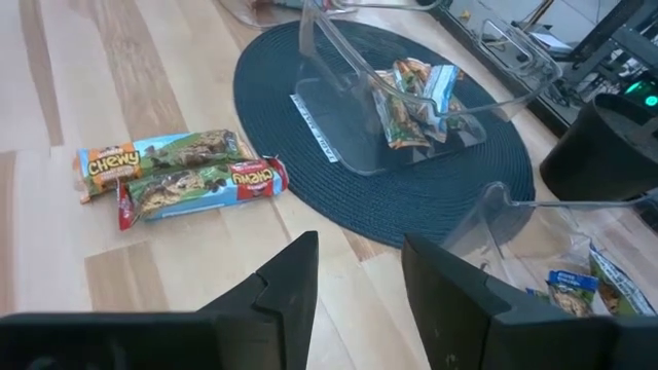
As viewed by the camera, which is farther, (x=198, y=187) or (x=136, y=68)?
(x=136, y=68)

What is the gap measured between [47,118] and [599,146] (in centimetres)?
51.8

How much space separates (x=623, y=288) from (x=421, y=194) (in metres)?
0.193

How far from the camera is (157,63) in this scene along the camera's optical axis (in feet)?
1.113

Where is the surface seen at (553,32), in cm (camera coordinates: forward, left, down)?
(339.1, -229.9, -159.5)

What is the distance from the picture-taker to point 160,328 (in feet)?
0.116

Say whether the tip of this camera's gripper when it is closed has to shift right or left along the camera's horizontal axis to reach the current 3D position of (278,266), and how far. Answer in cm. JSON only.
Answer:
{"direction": "left", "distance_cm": 2.3}

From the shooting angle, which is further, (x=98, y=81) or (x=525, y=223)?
(x=525, y=223)

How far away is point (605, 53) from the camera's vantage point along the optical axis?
8.420 ft

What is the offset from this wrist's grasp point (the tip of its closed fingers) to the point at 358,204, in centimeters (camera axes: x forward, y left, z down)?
(19.6, -1.6, -0.4)

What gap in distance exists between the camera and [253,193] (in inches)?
10.53

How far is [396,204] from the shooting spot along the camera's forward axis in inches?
12.50

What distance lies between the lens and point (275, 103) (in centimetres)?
35.2

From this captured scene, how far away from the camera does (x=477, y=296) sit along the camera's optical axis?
0.210 feet

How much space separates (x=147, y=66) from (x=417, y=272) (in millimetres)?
351

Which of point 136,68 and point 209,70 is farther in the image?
point 209,70

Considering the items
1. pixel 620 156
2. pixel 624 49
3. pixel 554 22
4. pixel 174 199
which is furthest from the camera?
pixel 554 22

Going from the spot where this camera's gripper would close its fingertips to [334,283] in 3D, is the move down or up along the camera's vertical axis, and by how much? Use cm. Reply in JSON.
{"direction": "down", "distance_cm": 5.4}

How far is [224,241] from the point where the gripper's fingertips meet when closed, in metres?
0.166

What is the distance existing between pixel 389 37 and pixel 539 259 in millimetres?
377

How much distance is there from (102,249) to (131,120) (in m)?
0.122

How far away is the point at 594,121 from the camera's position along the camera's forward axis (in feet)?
1.145

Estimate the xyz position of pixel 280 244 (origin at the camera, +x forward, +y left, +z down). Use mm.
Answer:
(260, 38, 44)

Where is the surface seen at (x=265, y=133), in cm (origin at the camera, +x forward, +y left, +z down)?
(32.3, 6.2, -5.3)

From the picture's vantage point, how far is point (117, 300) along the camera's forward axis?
0.671 ft

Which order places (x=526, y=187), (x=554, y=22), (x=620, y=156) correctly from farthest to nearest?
(x=554, y=22), (x=526, y=187), (x=620, y=156)

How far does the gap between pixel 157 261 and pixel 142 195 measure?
4.7cm
